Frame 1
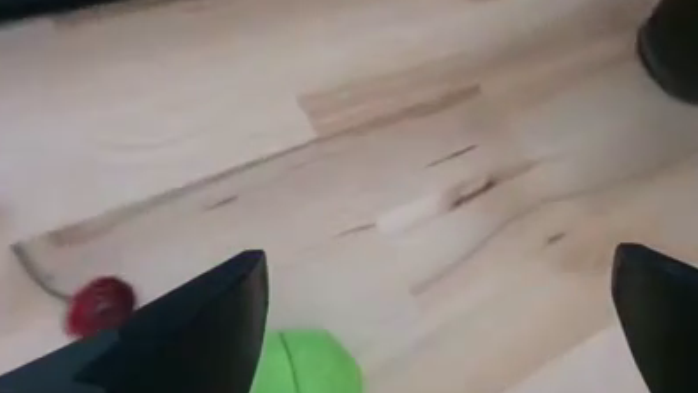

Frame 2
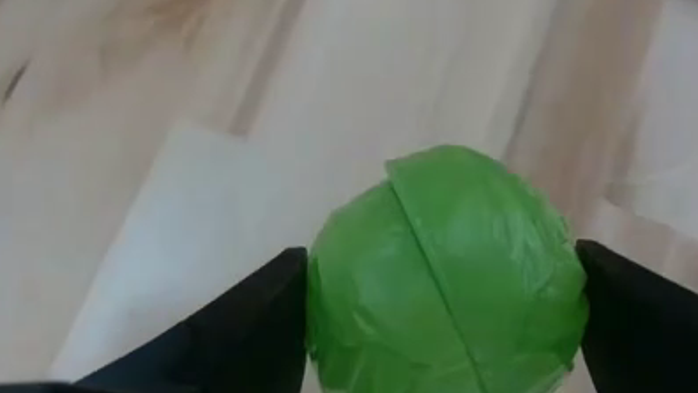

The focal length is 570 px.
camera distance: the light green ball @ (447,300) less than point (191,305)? Yep.
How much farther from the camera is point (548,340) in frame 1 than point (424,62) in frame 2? 7.2 cm.
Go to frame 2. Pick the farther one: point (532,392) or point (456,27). Point (456,27).
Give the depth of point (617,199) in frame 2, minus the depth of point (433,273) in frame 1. -7.1 cm.
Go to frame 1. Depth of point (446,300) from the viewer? 24.4 cm.
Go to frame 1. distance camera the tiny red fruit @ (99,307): 19.8 cm.
